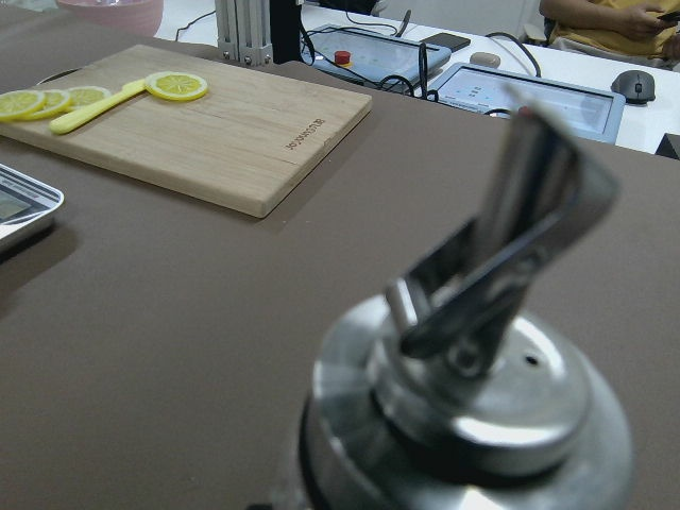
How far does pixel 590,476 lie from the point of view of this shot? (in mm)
136 mm.

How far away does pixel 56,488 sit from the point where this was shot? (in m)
0.224 m.

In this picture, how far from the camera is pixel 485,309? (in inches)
5.3 in.

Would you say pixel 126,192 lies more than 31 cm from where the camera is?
Yes.

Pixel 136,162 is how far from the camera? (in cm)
41.7 cm.

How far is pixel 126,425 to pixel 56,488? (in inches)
1.5 in.

